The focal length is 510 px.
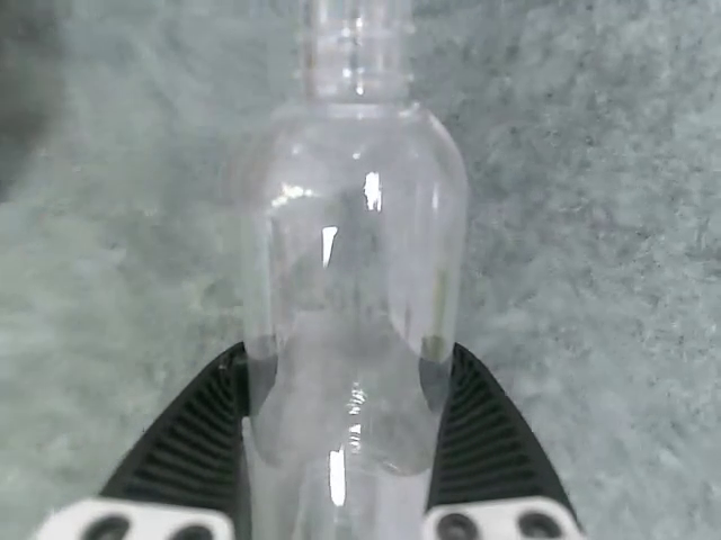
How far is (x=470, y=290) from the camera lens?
6.56 inches

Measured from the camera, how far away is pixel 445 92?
0.509 feet

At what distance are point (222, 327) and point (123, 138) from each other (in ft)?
0.211

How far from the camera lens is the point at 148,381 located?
16.5 centimetres

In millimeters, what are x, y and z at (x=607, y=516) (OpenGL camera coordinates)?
(87, -90, -187)

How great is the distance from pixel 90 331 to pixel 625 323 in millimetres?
175

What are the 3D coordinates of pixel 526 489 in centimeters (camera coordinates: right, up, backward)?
(2.6, -3.6, -8.4)

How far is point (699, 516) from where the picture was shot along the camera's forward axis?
7.48 inches

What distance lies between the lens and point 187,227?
0.157 m

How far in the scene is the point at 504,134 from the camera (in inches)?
6.25

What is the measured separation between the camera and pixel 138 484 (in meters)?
0.083

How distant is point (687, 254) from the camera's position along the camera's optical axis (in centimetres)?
17.0

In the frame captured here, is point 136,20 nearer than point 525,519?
No

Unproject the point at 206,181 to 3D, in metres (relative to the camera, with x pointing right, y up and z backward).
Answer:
(-0.050, 0.027, -0.155)

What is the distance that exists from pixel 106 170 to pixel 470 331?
0.408 ft

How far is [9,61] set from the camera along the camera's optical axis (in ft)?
0.482

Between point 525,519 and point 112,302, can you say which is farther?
point 112,302

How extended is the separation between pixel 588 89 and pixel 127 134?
0.141m

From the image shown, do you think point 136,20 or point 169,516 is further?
point 136,20

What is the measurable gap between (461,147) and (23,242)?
0.137 m

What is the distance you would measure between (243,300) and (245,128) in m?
0.053
